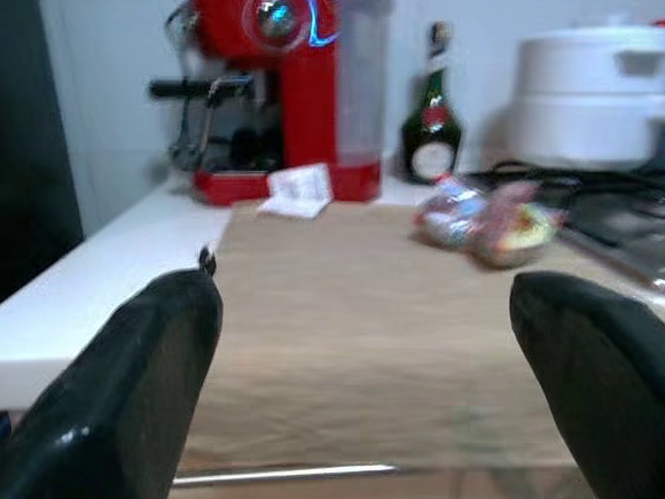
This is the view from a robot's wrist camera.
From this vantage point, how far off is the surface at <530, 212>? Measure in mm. ~400 millimeters
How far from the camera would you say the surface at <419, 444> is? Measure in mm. ~303 millimeters
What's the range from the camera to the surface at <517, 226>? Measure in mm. ~389 millimeters
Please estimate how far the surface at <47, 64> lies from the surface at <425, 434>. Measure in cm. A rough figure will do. ~77 centimeters
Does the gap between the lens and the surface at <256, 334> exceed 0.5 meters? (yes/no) no
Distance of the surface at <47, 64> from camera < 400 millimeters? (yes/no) no
